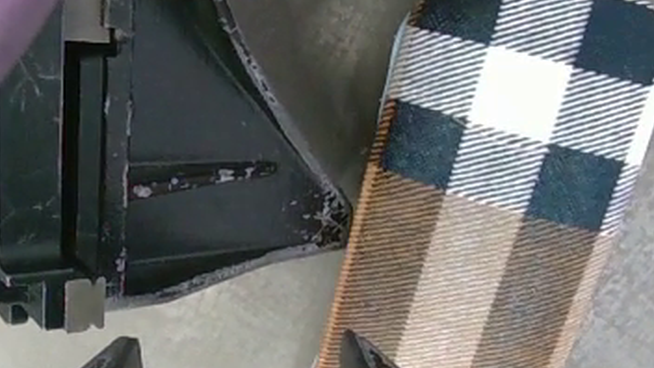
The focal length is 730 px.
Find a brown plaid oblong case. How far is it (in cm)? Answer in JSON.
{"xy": [530, 58], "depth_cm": 16.8}
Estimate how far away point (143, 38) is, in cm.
13.9
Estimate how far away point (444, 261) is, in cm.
18.2
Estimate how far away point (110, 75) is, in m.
0.12
